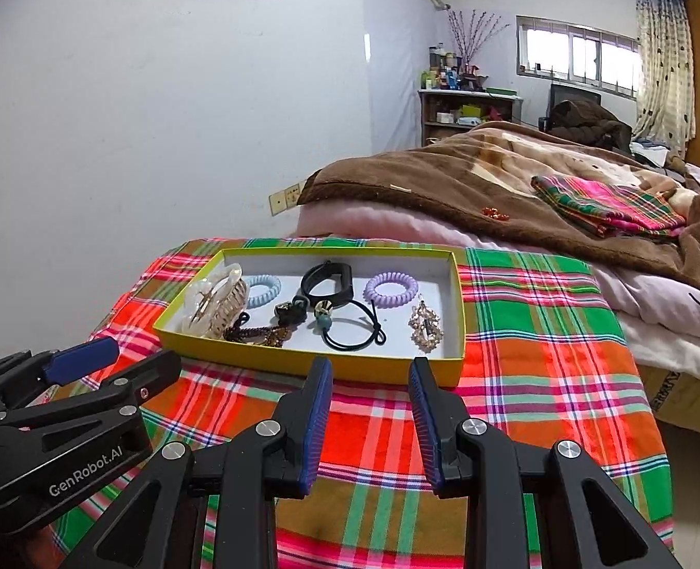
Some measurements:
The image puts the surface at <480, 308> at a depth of 11.4in.
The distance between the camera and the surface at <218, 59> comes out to 32.9in.
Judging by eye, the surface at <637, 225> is 17.7in from the camera.
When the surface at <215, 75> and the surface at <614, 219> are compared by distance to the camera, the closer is the surface at <614, 219>.
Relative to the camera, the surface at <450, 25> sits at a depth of 71.9in.
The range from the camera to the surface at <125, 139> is 27.4in.
